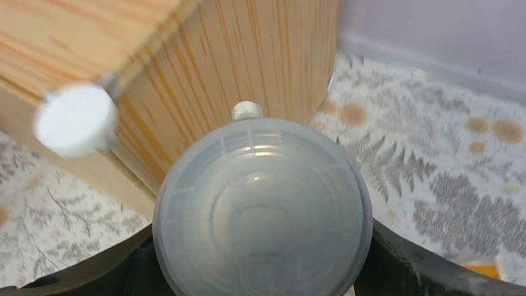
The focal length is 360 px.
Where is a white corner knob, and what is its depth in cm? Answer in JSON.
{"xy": [76, 123], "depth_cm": 15.7}
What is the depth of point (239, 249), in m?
0.101
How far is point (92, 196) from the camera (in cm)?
49.3
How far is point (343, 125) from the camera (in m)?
0.520
